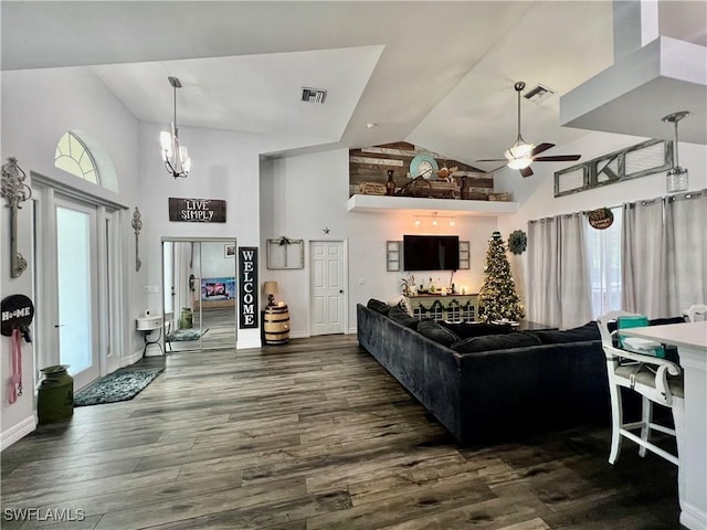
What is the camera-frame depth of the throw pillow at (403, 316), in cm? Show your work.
Edges: (389, 310), (417, 324)
True span across the line of sight ~ 39.7 cm
Apparent span = sqrt((417 - 389)**2 + (324 - 310)**2) = 31 px
Focal length ~ 310 px
Distance from the camera = focal length * true span / apparent span = 310 * 39.7 / 31 = 397.0 cm
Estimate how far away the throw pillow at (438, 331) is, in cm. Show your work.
Edges: (418, 322), (457, 342)
True span across the line of sight ~ 41.2 cm
Apparent span = sqrt((457 - 418)**2 + (342 - 322)**2) = 44 px
Distance from the camera = focal length * true span / apparent span = 310 * 41.2 / 44 = 290.3 cm
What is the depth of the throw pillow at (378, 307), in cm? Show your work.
Edges: (367, 301), (389, 311)
True span across the line of sight ~ 35.7 cm
Apparent span = sqrt((389 - 367)**2 + (311 - 301)**2) = 24 px
Distance from the camera = focal length * true span / apparent span = 310 * 35.7 / 24 = 461.1 cm
